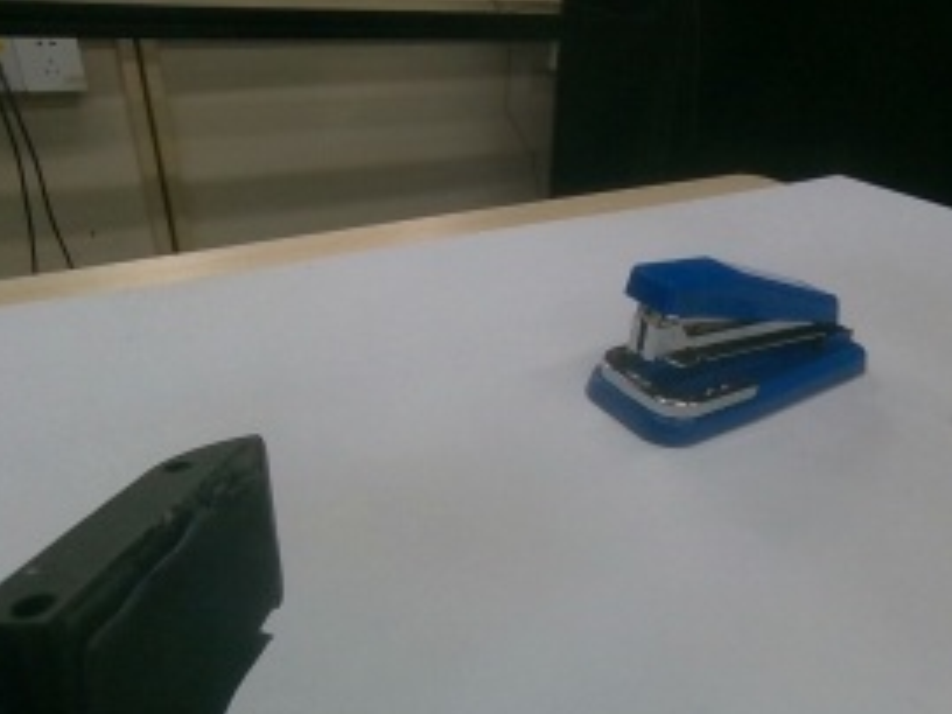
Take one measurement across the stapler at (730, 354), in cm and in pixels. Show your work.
True size: about 6.7 cm
Edge pixels: (709, 435), (753, 273)
Size in pixels = sqrt((753 - 709)^2 + (435 - 273)^2) = 168 px
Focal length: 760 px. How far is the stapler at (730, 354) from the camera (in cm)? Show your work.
Depth = focal length * true size / size in pixels = 760 * 6.7 / 168 = 30.3 cm
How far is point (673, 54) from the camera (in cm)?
126.6
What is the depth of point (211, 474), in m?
0.079
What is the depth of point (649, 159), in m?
1.376
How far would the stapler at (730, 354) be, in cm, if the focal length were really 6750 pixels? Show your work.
Depth = focal length * true size / size in pixels = 6750 * 6.7 / 168 = 269.2 cm
